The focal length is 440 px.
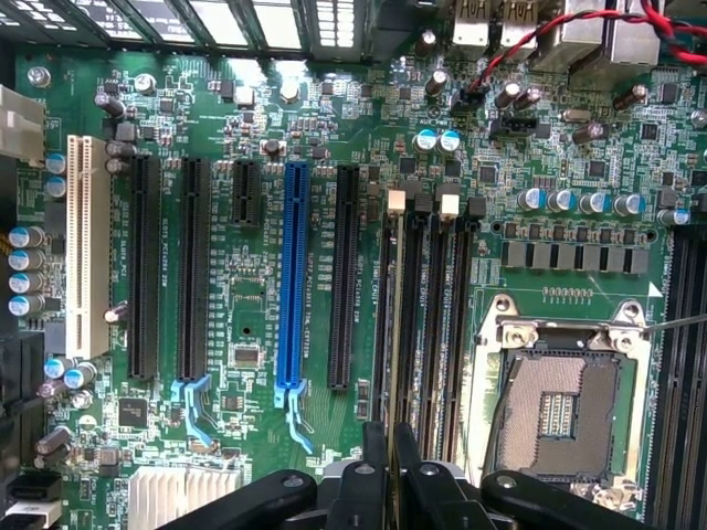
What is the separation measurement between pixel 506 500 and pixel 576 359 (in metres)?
0.12

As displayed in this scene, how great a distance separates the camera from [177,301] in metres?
0.18

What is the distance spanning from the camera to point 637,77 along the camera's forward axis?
0.18 m

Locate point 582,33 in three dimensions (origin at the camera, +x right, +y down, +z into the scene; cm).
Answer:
(8.0, -8.2, 15.0)

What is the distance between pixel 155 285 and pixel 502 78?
0.546ft

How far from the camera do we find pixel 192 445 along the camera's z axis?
187 mm

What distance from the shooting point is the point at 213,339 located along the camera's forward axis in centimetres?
18.4

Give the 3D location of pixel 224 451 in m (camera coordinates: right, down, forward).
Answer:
(-0.055, 0.078, 0.187)

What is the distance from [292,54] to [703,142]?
0.18 meters

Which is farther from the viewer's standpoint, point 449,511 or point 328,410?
point 328,410

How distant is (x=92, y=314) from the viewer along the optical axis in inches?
6.64

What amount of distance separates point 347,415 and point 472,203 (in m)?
0.10

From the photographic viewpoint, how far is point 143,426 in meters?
0.18

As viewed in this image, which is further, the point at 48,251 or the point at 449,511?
the point at 48,251

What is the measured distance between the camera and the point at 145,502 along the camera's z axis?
17.9cm

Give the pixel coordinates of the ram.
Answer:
[393,332]

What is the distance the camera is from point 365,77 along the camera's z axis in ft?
0.58
